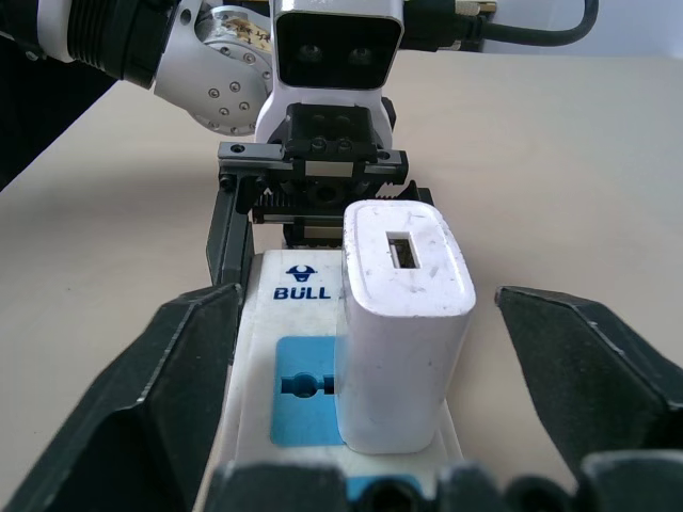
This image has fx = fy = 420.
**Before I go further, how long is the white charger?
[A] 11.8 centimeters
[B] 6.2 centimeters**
B

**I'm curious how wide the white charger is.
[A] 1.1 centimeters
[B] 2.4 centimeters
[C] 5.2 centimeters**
B

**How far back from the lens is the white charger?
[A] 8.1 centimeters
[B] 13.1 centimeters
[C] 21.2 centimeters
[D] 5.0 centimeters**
A

